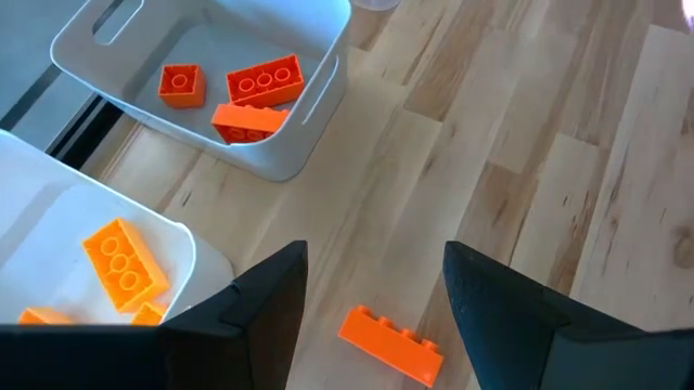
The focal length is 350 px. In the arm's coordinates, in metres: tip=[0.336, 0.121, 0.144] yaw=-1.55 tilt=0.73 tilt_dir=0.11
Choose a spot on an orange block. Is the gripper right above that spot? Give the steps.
Orange block: at (392, 343)
Going straight down, the gripper lands at: (382, 303)
Gap right in the picture ≈ 0.004 m
Gap up in the picture ≈ -0.027 m
Picture right, in the arm's axes = (cos(yaw), sin(yaw)) = (cos(-1.55), sin(-1.55)) = (0.021, -1.000)
Picture up, in the arm's axes = (-sin(yaw), cos(yaw)) = (1.000, 0.021)
Move = gap right × picture right + gap up × picture up = 0.004 × (0.021, -1.000) + (-0.027) × (1.000, 0.021) = (-0.027, -0.005) m
Goal = tip + move = (0.336, 0.121) + (-0.027, -0.005) = (0.309, 0.116) m
Length of the move = √((-0.027)² + (-0.005)²) = 0.027 m
Lined up (within 0.02 m)? 0.027 ≥ 0.02, so no
